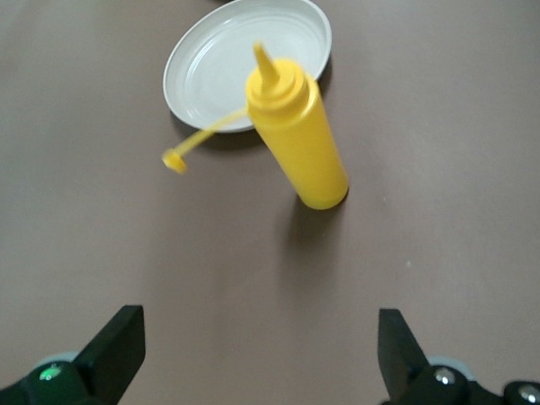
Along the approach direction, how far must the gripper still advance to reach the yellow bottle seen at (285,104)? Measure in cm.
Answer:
About 7.8 centimetres
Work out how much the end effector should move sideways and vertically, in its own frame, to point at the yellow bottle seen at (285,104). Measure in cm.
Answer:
0.8 centimetres right / 9.0 centimetres up
